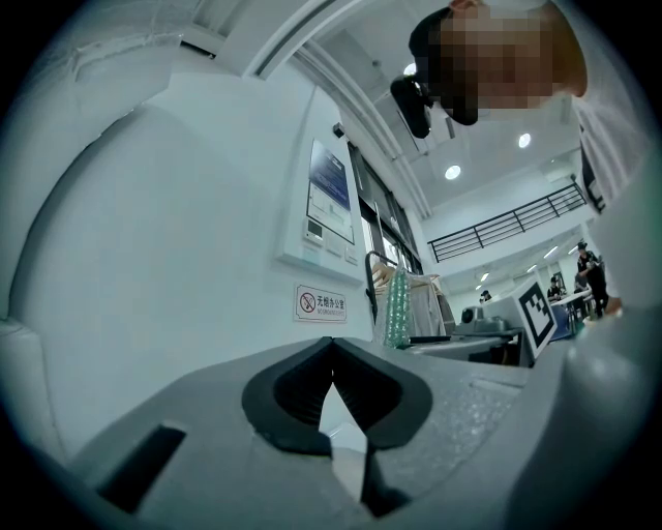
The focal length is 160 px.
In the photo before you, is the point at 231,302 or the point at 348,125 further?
the point at 348,125

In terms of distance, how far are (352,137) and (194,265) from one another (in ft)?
11.712

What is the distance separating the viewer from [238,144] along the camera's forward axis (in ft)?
1.429

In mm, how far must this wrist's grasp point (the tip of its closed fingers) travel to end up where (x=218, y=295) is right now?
324

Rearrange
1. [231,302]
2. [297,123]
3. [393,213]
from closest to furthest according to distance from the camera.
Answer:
[231,302]
[297,123]
[393,213]

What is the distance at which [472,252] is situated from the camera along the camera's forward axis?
3814mm

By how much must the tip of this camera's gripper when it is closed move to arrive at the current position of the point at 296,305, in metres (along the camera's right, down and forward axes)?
(-0.112, 0.080, 0.344)

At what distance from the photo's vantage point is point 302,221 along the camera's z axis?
521mm

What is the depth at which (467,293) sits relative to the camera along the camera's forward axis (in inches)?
166.07

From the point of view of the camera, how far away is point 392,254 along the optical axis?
232.8 centimetres

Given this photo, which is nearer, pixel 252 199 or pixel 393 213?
pixel 252 199

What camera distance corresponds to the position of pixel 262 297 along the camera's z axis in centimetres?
38.3

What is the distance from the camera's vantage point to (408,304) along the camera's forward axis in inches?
4.61

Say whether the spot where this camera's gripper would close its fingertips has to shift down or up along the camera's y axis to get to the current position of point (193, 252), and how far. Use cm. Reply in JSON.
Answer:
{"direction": "up", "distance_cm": 7.5}

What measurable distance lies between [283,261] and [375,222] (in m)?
1.831

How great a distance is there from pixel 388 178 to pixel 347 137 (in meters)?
1.558

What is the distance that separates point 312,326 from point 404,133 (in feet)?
15.397

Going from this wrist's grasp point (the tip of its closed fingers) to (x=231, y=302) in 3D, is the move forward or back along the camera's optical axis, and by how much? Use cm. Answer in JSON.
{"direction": "forward", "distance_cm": 21.0}

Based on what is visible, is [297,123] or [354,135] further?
[354,135]

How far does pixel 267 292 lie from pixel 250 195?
1.002 feet

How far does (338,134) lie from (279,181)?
3.527ft

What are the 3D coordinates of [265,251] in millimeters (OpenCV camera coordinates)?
(-190, -31, 431)

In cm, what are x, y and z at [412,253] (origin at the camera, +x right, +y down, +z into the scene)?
(183.6, -19.5, 331.1)

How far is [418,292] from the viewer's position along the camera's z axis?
902 millimetres

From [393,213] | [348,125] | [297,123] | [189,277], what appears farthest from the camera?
[393,213]

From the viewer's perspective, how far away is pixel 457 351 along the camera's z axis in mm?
81

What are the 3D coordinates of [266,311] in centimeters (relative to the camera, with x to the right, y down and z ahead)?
(-16.8, 12.9, 38.0)
